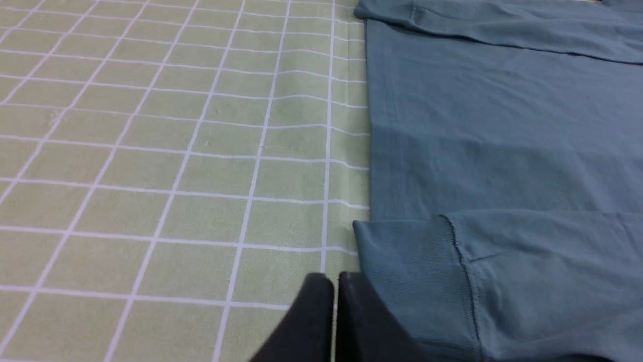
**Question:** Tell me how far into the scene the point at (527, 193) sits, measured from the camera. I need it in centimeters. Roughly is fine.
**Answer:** 33 centimeters.

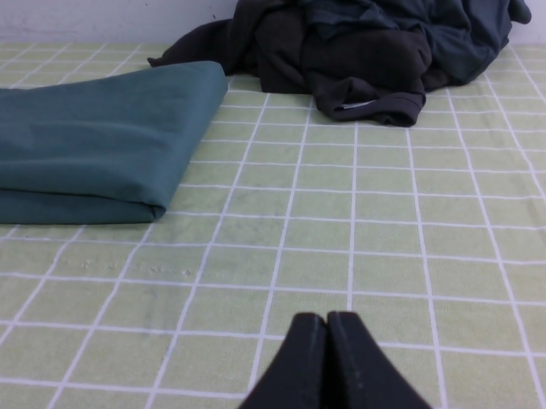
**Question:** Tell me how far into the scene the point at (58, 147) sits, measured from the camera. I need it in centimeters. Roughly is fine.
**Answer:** 43 centimeters.

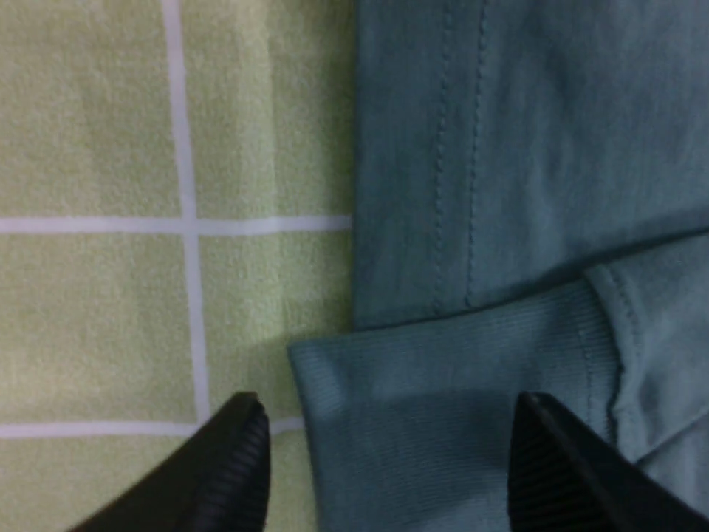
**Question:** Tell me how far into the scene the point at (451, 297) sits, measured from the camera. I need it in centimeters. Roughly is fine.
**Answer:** 12 centimeters.

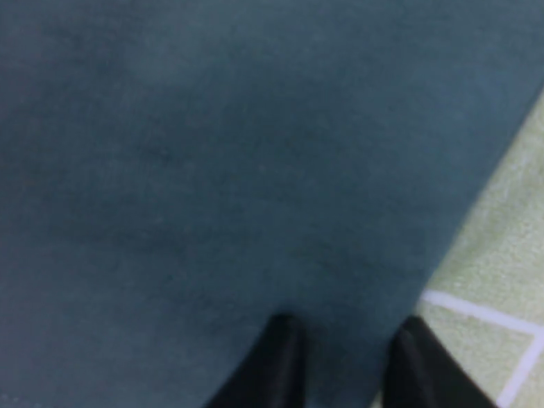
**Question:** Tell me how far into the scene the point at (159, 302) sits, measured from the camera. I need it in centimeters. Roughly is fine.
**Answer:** 11 centimeters.

